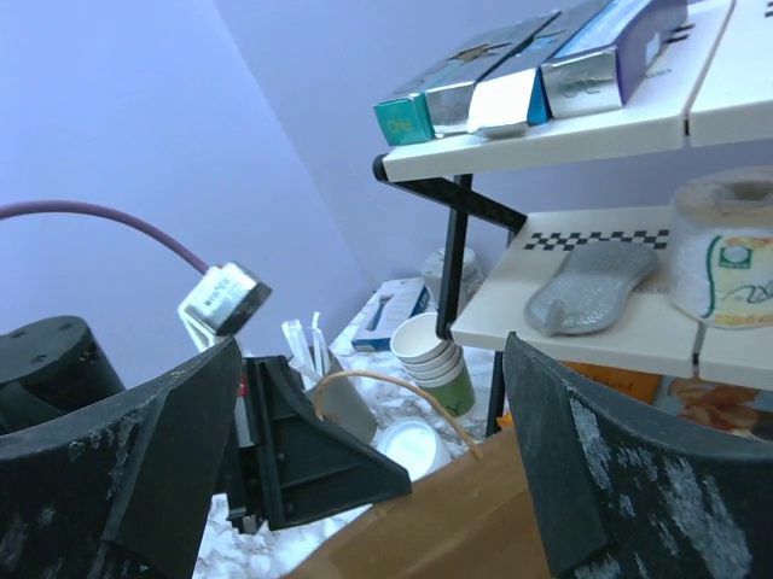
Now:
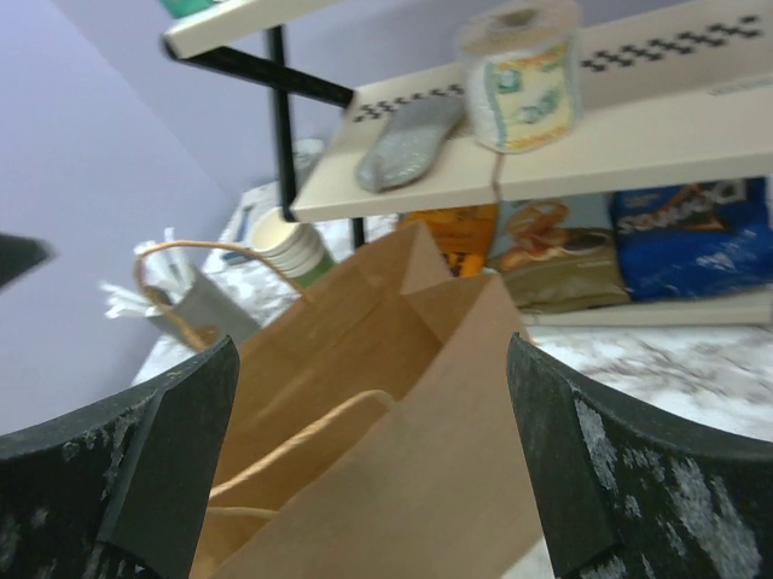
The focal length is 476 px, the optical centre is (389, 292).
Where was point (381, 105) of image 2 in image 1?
[555, 237]
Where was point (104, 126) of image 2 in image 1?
[281, 205]
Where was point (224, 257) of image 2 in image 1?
[354, 342]
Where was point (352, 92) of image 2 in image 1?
[525, 218]
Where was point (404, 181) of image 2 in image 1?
[583, 331]
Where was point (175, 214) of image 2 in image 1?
[319, 291]
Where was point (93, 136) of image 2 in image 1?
[270, 213]
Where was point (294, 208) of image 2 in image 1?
[453, 328]
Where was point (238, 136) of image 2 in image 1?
[393, 232]
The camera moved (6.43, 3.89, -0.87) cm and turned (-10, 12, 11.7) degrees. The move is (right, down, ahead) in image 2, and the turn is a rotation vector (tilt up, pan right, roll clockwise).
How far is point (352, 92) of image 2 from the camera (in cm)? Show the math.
Match in image 1: (525, 218)
Lens distortion: small
With the camera's turn undone = (525, 218) rotated by (10, -12, -11.7) degrees = (400, 117)
Shift in x = 400 − 352 = 48 px
Pixels from centre = 400 − 389 = 11 px
Depth = (focal length × move right − pixels from centre × move ahead) / shift = (476 × 6.43 − 11 × (-0.87)) / 48 = (3060.68 − (-9.57)) / 48 = 3070.25 / 48 = 64.0 cm
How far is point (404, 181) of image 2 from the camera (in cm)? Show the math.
Match in image 1: (583, 331)
Lens distortion: small
With the camera's turn undone = (583, 331) rotated by (10, -12, -11.7) degrees = (471, 220)
Shift in x = 471 − 404 = 67 px
Pixels from centre = 471 − 389 = 82 px
Depth = (focal length × move right − pixels from centre × move ahead) / shift = (476 × 6.43 − 82 × (-0.87)) / 67 = (3060.68 − (-71.34)) / 67 = 3132.02 / 67 = 46.7 cm
